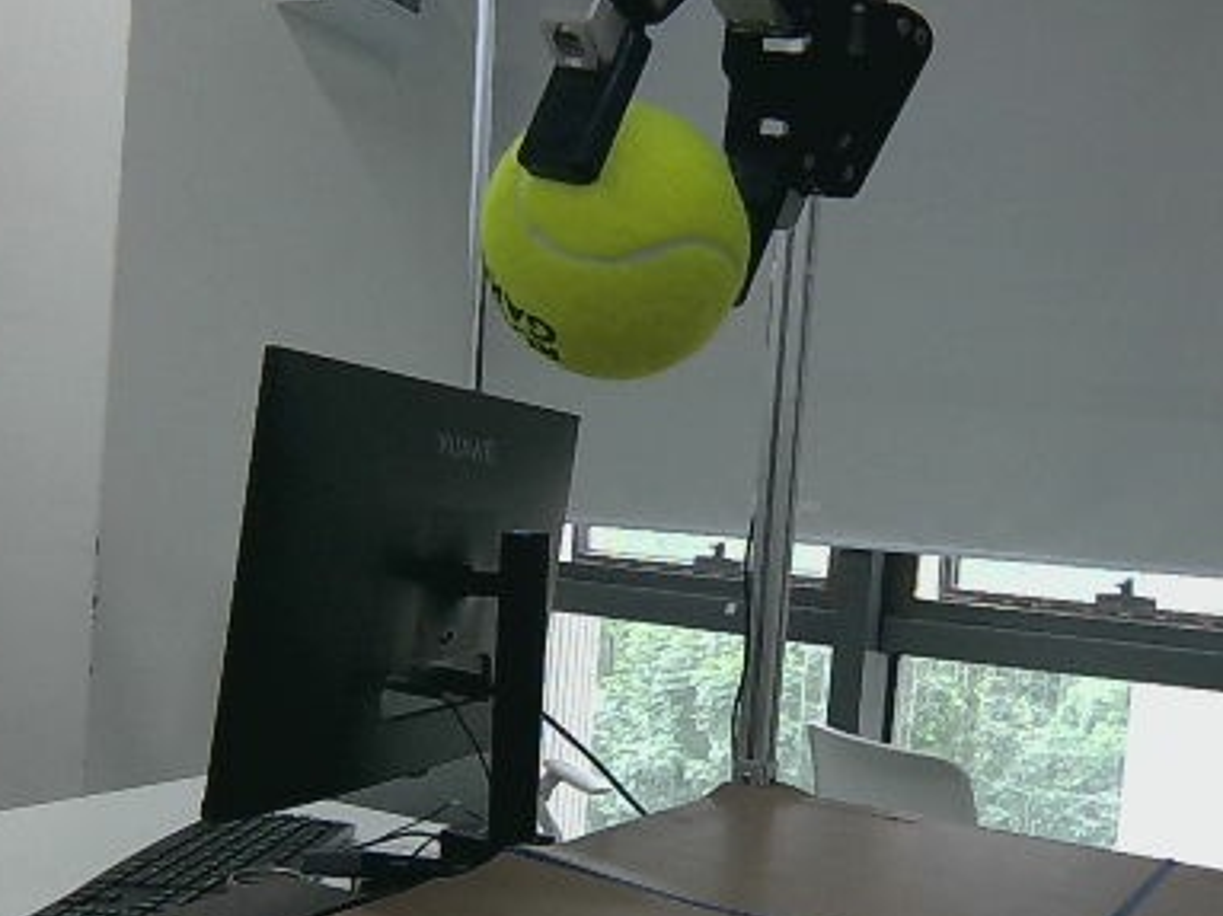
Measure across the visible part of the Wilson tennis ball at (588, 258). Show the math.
True span ≈ 6.3 cm
Edges: (493, 294), (741, 202)
Span in the image = √((741 - 493)² + (294 - 202)²) = 265 px
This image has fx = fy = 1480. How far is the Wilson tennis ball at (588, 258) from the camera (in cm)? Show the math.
Depth = focal length · true span / span in the image = 1480 · 6.3 / 265 = 35.2 cm
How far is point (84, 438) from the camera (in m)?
2.105
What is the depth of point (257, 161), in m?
2.304
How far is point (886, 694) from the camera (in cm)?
275.9
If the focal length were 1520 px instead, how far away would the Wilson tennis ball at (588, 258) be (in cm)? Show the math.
Depth = focal length · true span / span in the image = 1520 · 6.3 / 265 = 36.1 cm
